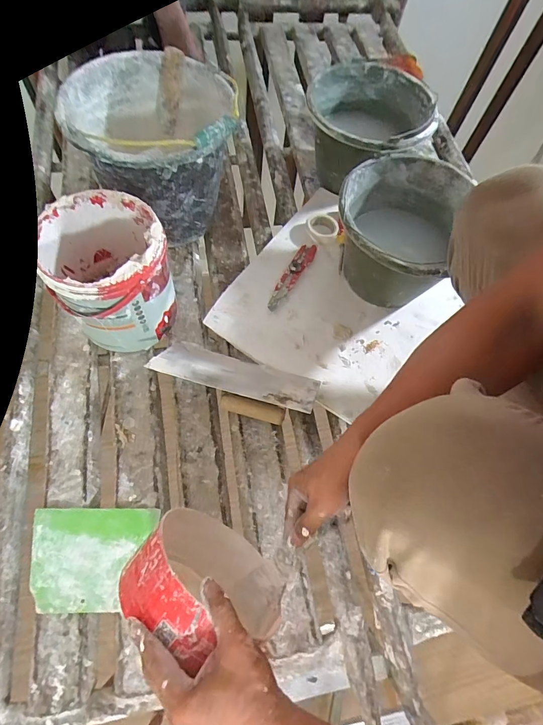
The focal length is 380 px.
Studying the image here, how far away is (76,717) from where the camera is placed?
0.449 metres

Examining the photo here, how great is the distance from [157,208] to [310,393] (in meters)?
0.397

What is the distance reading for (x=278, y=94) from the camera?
933 millimetres

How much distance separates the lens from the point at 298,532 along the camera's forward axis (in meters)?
0.432

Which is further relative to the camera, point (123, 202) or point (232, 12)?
point (232, 12)

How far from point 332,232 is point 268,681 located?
0.697 m

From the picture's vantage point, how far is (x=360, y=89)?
74.7 cm

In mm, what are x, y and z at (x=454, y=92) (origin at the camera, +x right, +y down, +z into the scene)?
(771, -1133, 1611)

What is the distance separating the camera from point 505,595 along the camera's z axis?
223 millimetres

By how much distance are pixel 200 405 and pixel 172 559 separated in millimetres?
226

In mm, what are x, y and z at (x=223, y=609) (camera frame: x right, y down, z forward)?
(-45, 230, 356)

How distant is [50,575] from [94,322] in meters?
0.347

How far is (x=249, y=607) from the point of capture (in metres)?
0.455

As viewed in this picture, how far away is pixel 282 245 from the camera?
74.0 centimetres

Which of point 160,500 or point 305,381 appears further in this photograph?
point 305,381

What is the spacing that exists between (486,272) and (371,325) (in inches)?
10.45

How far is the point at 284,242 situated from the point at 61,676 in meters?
0.733

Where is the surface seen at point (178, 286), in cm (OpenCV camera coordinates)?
(-17.5, -14.3, 71.8)

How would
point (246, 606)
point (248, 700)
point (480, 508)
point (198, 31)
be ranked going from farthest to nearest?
point (198, 31) → point (246, 606) → point (248, 700) → point (480, 508)

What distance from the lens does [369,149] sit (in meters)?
0.683

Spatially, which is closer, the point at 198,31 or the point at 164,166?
the point at 164,166

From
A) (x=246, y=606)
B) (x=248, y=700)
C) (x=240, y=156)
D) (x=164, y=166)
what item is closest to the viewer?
(x=248, y=700)

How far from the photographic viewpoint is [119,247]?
0.648 metres
